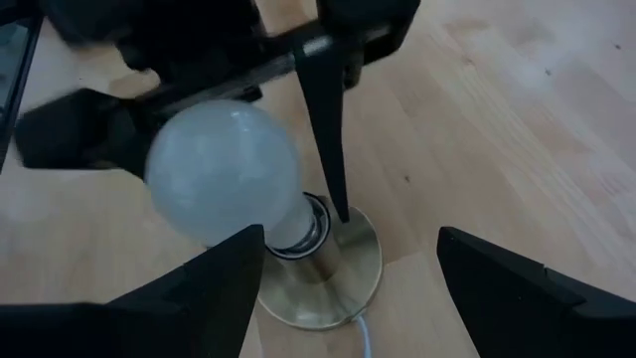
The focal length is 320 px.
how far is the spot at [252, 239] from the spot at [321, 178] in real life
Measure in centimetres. 18.6 cm
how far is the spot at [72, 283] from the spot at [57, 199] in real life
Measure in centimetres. 9.6 cm
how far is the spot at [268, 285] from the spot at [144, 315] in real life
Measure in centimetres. 20.1 cm
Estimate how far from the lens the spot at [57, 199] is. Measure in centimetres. 31.2 cm
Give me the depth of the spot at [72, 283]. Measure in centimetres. 26.5 cm
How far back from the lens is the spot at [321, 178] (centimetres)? 27.8 cm
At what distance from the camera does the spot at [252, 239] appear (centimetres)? 9.4 cm
